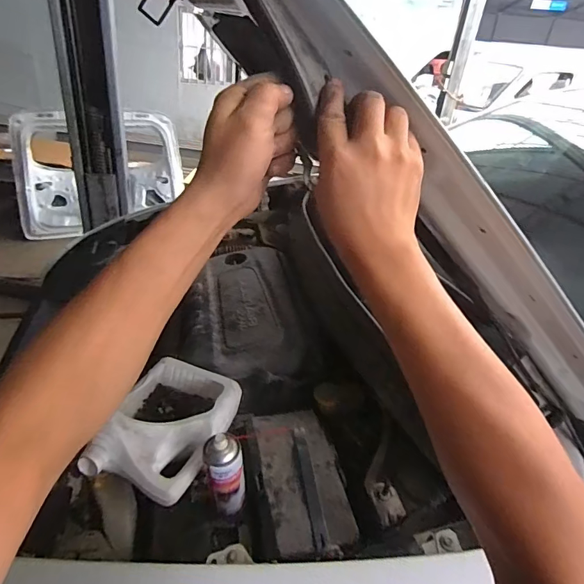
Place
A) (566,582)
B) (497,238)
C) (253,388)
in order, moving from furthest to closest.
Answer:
(253,388)
(497,238)
(566,582)

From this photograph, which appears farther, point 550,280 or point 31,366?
point 550,280

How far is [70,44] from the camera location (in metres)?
2.02

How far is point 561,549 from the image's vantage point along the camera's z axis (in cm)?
23.8

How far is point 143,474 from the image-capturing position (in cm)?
70.8

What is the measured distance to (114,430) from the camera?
0.74 m

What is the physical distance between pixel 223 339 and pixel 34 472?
78.6 centimetres

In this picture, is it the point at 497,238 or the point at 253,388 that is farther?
the point at 253,388

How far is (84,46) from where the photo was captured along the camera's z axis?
2.04 meters

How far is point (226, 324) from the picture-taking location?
1.11 metres

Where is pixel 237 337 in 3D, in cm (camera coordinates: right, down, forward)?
(-14.2, 11.1, 106.4)

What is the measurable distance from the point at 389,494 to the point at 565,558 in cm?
47.7

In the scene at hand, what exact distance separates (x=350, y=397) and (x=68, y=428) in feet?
2.37

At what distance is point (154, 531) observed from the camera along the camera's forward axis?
2.472ft

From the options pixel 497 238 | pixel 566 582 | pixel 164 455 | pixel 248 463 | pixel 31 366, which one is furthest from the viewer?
pixel 248 463

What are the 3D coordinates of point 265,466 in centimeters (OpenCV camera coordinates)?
(-5.2, 32.6, 79.9)

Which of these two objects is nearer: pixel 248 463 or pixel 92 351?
pixel 92 351

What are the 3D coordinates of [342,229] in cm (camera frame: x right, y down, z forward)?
(3.7, -4.7, 30.1)

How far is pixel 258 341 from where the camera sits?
3.431 feet

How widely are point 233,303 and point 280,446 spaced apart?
47.5cm

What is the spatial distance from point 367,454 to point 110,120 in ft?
7.02

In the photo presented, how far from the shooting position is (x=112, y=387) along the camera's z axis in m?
0.32

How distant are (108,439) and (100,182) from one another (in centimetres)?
194.1
